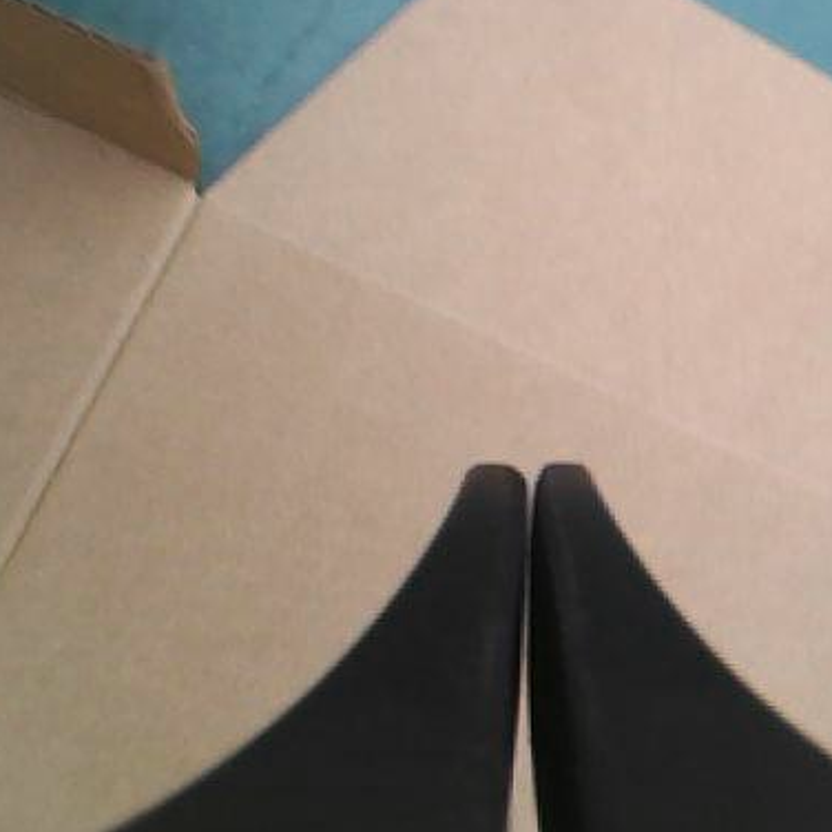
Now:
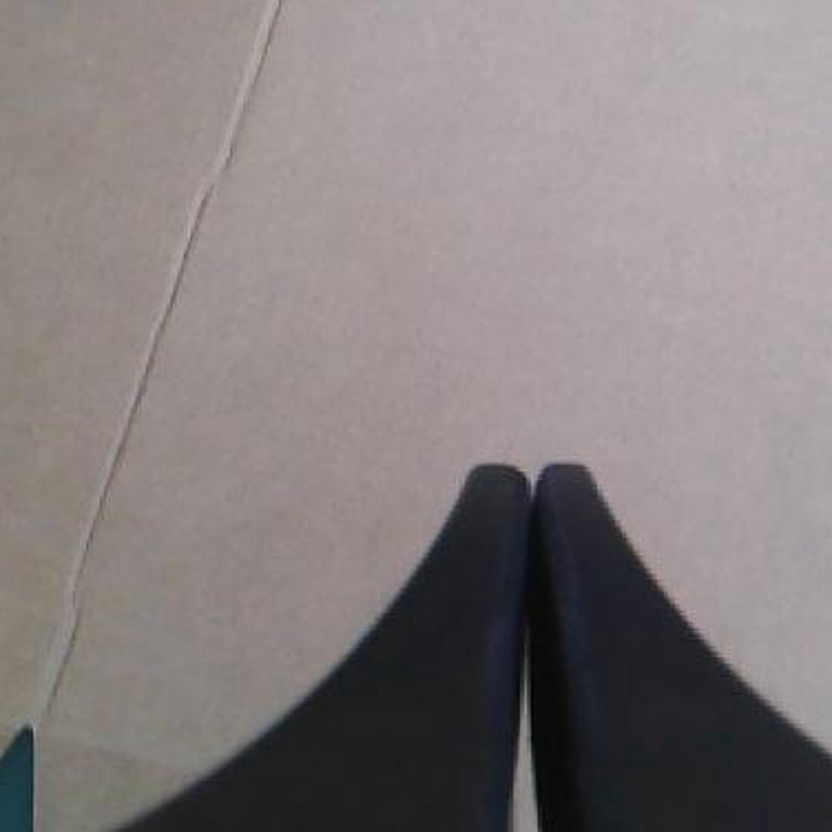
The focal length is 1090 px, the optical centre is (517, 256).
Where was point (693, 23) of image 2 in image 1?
hidden
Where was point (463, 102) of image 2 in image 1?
[286, 610]
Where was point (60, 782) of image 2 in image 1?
out of view
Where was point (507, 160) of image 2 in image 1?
hidden
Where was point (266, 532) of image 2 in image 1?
out of view
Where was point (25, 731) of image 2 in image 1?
out of view
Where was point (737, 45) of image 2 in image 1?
hidden
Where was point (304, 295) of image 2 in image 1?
out of view
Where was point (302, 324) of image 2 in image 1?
out of view
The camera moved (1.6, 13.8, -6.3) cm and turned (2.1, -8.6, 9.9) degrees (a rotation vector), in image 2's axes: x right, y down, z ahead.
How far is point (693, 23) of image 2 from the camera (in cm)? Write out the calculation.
Same point in image 1: hidden, so can't triangulate
Depth by eye ≈ 31.8 cm
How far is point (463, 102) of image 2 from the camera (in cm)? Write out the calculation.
Same point in image 1: (286, 610)
Lens distortion: small
Corrected for the turn = (286, 610) rotated by (-2.1, 8.6, -9.9) degrees = (517, 669)
Parallax in y = 669 - 102 = 567 px
Pixels from centre = 669 - 256 = 413 px
Depth = (focal length · move down - pixels from centre · move ahead) / parallax = (1090 · 13.8 - 413 · (-6.3)) / 567 = (15042 - (-2601.9)) / 567 = 17643.9 / 567 = 31.1 cm
